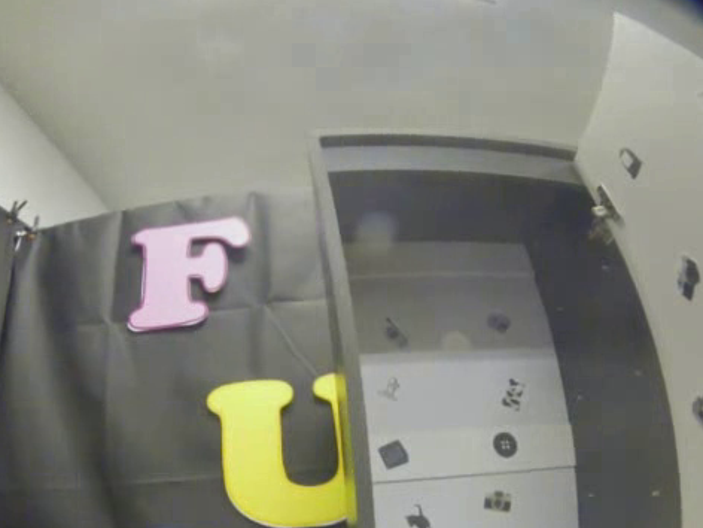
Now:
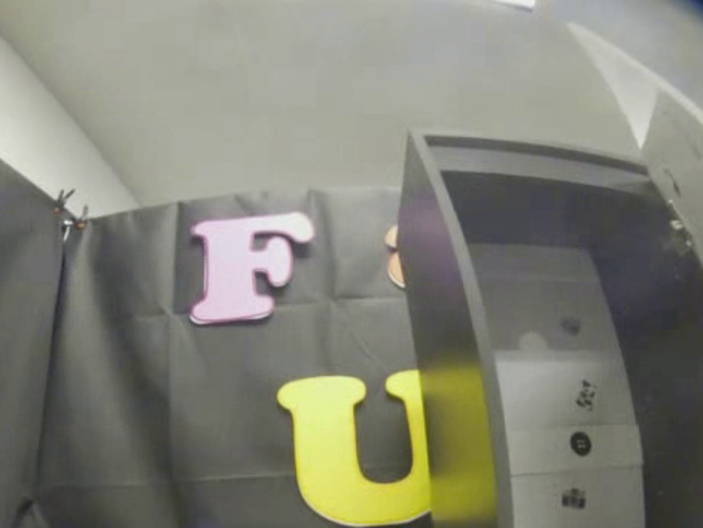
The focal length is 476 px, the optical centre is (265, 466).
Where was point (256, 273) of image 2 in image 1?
[192, 280]
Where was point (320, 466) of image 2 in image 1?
[247, 468]
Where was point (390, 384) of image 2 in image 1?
[318, 386]
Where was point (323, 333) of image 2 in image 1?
[256, 337]
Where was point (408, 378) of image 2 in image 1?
[333, 380]
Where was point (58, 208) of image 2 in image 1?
[11, 219]
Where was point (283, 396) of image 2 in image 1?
[212, 400]
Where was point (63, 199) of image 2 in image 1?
[16, 210]
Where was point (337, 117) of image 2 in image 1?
[299, 117]
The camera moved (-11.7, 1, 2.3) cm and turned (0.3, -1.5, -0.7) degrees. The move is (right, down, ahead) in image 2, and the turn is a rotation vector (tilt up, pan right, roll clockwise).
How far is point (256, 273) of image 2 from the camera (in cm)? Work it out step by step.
Same point in image 1: (192, 280)
Lens distortion: too large to triangulate
Estimated depth ≈ 102.2 cm
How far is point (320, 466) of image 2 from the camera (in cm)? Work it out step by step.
Same point in image 1: (247, 468)
Lens distortion: small
Without the rotation = (247, 468) rotated by (-0.3, 1.5, 0.7) degrees = (259, 470)
Disparity in x = 259 − 320 = -61 px
Pixels from centre = 259 − 265 = -6 px
Depth = (focal length × move right − pixels from centre × move ahead) ÷ disparity = (476 × (-11.7) − (-6) × 2.3) ÷ (-61) = (-5569.2 − (-13.8)) ÷ (-61) = -5555.4 ÷ (-61) = 91.1 cm
